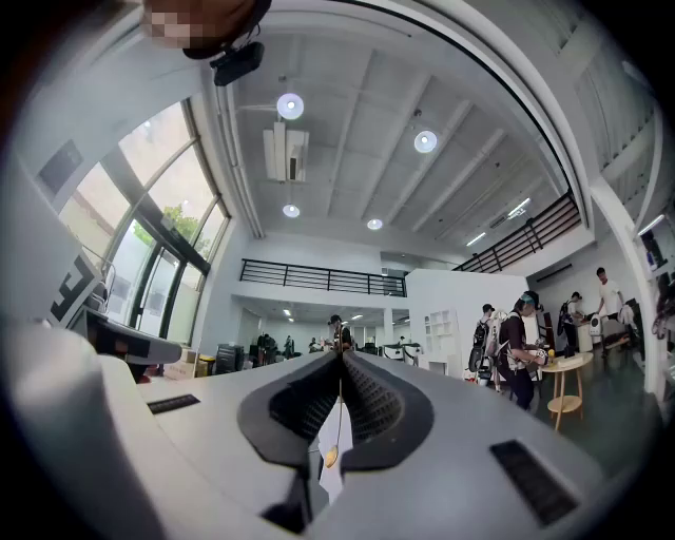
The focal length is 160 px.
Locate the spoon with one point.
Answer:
(329,457)

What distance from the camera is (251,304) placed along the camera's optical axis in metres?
6.32

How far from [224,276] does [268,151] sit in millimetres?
3941

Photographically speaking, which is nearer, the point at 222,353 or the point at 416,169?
the point at 222,353

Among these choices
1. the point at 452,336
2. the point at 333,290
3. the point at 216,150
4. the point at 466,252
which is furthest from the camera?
the point at 466,252

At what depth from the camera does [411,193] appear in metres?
5.97

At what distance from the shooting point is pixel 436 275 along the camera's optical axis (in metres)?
5.06

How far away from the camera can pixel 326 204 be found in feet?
21.35

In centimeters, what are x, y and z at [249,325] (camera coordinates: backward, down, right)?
(-670.2, 249.0, -433.8)

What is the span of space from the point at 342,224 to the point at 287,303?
429.8 cm

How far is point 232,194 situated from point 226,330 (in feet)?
14.64

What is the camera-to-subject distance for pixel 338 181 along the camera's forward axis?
5.68 meters

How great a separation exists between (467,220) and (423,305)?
5482 mm

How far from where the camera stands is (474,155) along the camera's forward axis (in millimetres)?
4070

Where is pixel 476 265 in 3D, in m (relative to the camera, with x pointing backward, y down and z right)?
(-5.301, -0.284, 5.360)

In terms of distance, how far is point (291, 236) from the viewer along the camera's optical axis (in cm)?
656.7

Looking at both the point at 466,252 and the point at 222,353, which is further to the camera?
the point at 466,252

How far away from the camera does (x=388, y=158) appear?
4654 mm
